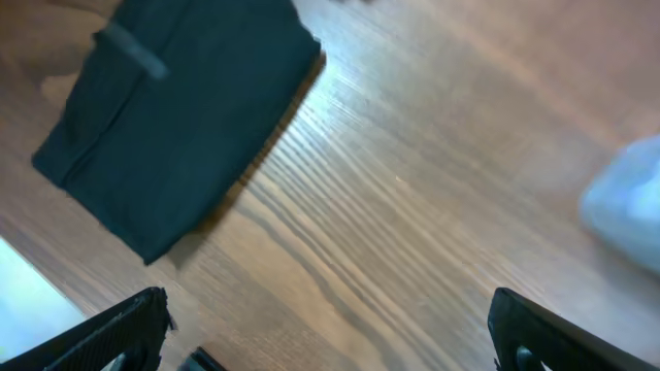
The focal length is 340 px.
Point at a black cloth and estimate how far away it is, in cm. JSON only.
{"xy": [175, 119], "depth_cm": 26.6}
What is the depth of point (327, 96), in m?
0.295
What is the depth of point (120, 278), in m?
0.319
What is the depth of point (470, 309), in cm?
27.9
